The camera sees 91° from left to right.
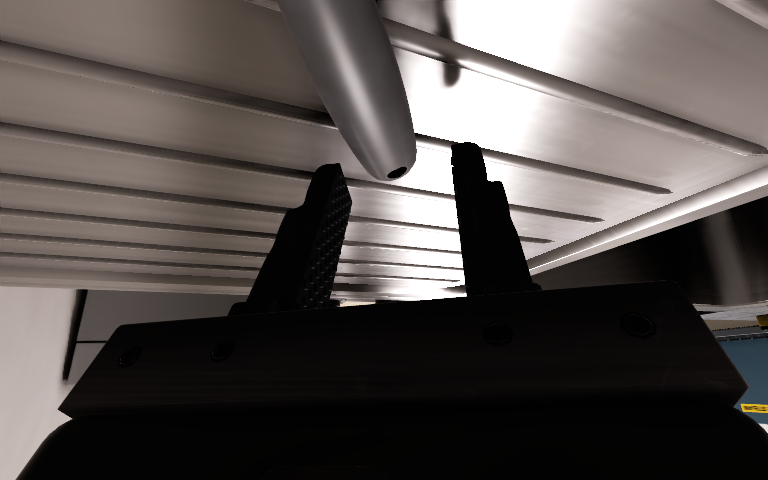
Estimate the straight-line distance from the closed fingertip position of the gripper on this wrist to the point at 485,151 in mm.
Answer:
46

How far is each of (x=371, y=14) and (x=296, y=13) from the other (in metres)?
0.017

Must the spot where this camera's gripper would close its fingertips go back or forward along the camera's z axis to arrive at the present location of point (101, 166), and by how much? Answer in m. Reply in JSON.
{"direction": "forward", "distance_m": 0.019}

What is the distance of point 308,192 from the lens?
0.137 meters

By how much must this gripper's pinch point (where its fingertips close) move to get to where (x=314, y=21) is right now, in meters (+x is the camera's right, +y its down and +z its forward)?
(-0.020, -0.018, -0.075)

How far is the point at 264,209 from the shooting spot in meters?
0.216

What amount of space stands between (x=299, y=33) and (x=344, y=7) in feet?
0.037

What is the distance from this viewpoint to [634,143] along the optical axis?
0.563ft

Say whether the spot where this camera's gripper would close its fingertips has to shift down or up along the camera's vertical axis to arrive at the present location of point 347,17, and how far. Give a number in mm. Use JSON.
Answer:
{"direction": "up", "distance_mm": 20}

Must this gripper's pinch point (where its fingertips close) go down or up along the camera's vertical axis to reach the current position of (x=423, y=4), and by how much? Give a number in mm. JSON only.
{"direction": "up", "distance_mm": 38}

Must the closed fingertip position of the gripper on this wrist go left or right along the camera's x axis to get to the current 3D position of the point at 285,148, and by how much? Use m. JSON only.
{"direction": "left", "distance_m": 0.049}

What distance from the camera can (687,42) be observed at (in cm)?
11.8

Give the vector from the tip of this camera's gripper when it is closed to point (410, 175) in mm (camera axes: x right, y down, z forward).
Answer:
(8, -6, 38)

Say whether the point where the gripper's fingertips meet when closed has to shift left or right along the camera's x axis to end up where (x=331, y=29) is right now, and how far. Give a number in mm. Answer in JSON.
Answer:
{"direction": "left", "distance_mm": 17}

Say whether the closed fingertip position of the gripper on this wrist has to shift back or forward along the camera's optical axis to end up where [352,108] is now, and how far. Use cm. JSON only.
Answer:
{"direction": "back", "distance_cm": 4.8}

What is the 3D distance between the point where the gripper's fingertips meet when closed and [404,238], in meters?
0.130

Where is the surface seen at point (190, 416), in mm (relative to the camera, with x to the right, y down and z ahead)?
(-32, 29, 63)

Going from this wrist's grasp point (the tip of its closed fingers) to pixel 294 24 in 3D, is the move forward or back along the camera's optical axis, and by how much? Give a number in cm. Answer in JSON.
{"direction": "back", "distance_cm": 7.4}

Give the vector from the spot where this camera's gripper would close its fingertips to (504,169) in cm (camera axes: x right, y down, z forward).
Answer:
(5.5, -0.9, 3.7)
